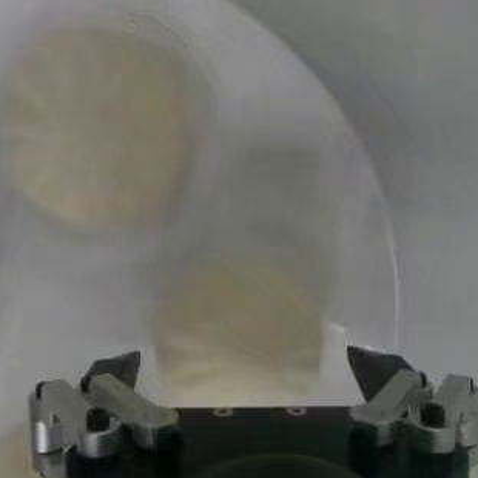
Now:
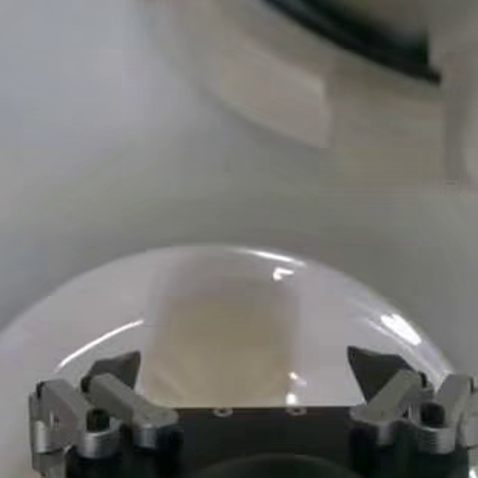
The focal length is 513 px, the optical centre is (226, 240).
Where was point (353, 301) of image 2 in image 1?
[260, 69]
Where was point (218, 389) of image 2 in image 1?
[82, 159]
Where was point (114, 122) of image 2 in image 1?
out of view
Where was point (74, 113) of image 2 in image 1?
out of view
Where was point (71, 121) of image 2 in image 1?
out of view
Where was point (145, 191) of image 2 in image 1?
out of view
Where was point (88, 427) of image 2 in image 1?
on the gripper
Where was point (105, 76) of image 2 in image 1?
out of view
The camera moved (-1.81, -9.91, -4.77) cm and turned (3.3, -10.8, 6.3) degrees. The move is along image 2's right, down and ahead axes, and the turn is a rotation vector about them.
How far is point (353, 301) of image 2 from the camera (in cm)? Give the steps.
In image 1: (260, 69)
Lens distortion: small
Corrected for the turn = (260, 69) rotated by (-3.3, 10.8, -6.3) degrees = (340, 89)
Parallax in y = 89 - 301 = -212 px
Pixels from centre = 89 - 240 = -151 px
Depth = (focal length × move down - pixels from centre × move ahead) / parallax = (513 × (-9.91) - (-151) × (-4.77)) / (-212) = (-5083.83 - 720.27) / (-212) = -5804.1 / (-212) = 27.4 cm
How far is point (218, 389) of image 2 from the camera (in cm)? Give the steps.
In image 1: (82, 159)
Lens distortion: small
Corrected for the turn = (82, 159) rotated by (-3.3, 10.8, -6.3) degrees = (177, 202)
Parallax in y = 202 - 389 = -187 px
Pixels from centre = 202 - 240 = -38 px
Depth = (focal length × move down - pixels from centre × move ahead) / parallax = (513 × (-9.91) - (-38) × (-4.77)) / (-187) = (-5083.83 - 181.26) / (-187) = -5265.09 / (-187) = 28.2 cm
